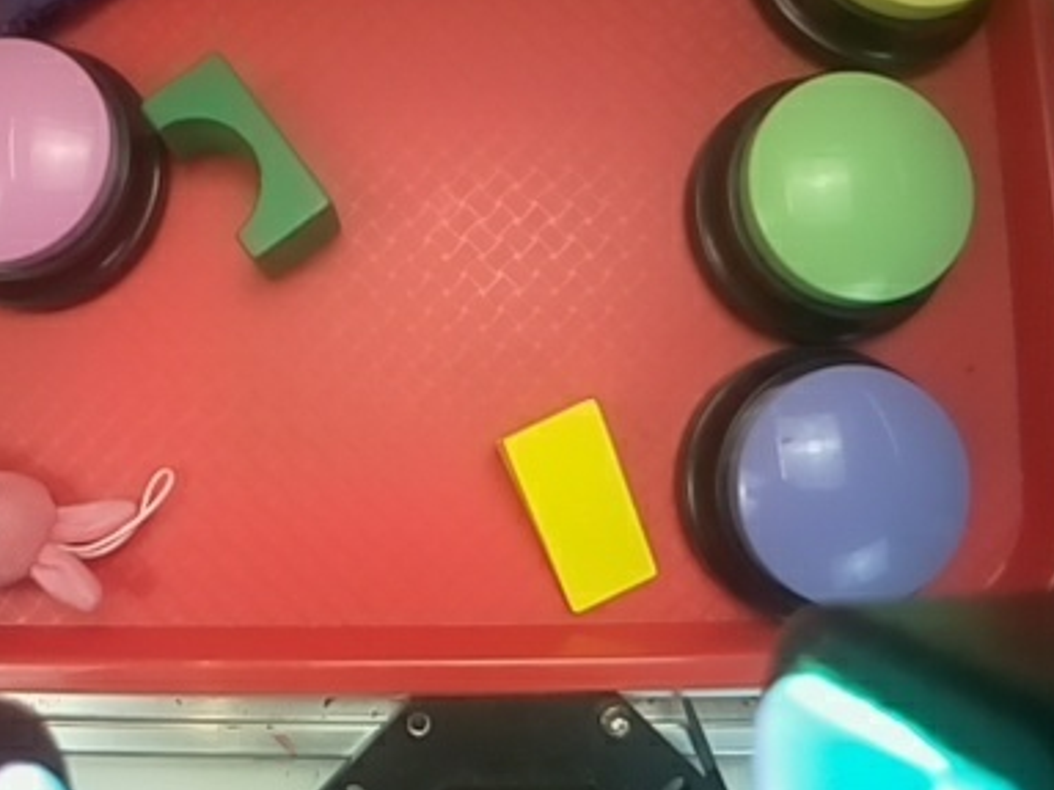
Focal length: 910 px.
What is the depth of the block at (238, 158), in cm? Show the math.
Actual span ≈ 6.6 cm
Edges: (179, 78), (307, 251)
Apparent span = √((307 − 179)² + (251 − 78)²) = 215 px
Depth = focal length × actual span ÷ apparent span = 910 × 6.6 ÷ 215 = 27.9 cm
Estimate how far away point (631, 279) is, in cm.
30.0
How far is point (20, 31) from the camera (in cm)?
29.6
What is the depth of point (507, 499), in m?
0.294
